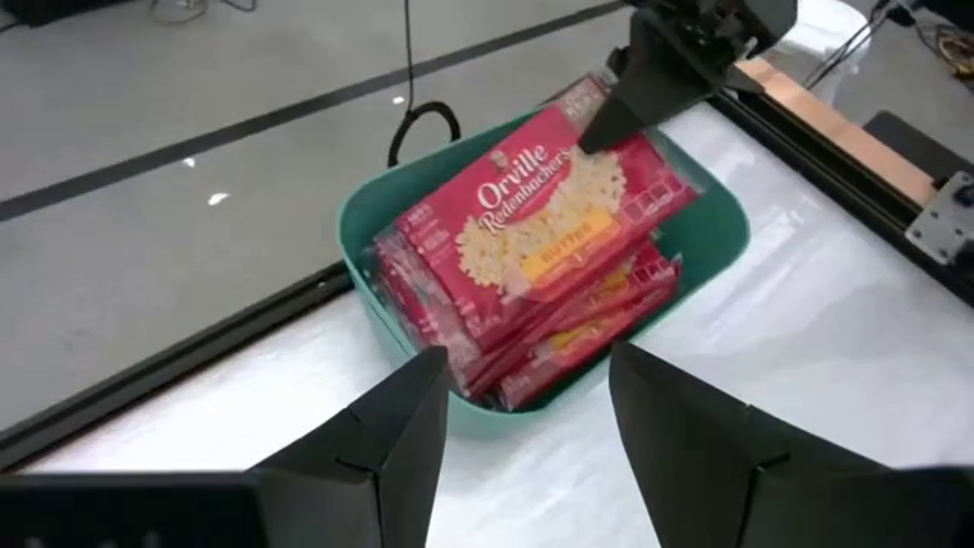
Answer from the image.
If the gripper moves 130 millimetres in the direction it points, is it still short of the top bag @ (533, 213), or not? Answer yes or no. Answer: yes
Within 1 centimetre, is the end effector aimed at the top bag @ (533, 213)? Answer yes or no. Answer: no
